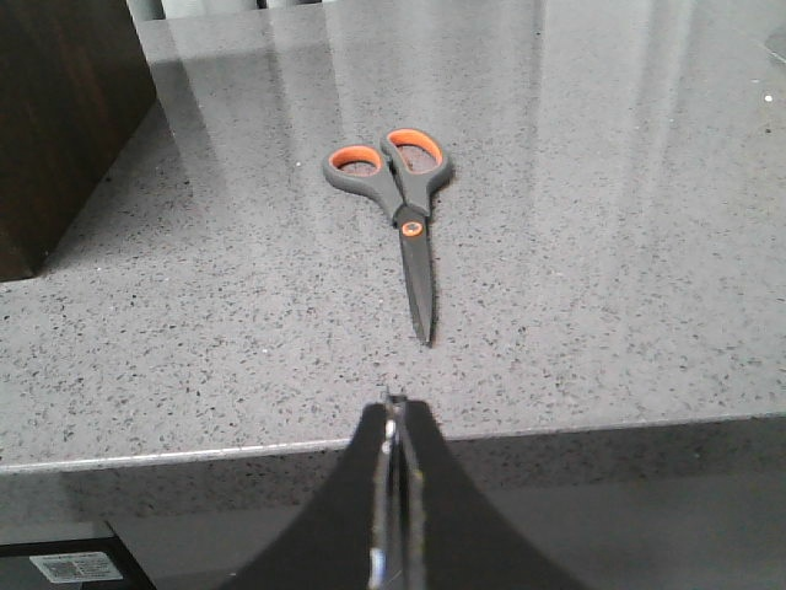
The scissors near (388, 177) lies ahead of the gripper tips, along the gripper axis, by 266 mm.
